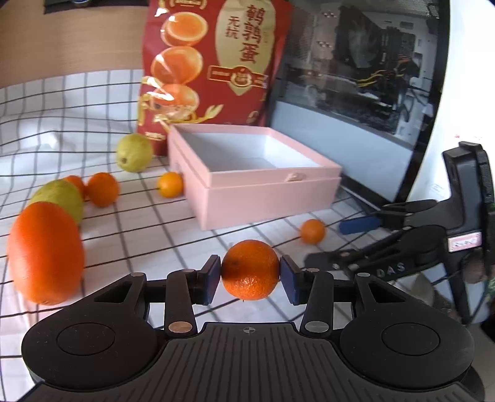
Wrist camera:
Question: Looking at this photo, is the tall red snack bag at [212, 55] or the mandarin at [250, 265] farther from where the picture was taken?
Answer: the tall red snack bag

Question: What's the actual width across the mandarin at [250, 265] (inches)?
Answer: 1.3 in

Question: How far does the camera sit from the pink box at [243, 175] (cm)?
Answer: 23.4 cm

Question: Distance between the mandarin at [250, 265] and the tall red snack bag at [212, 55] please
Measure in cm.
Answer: 36.3 cm

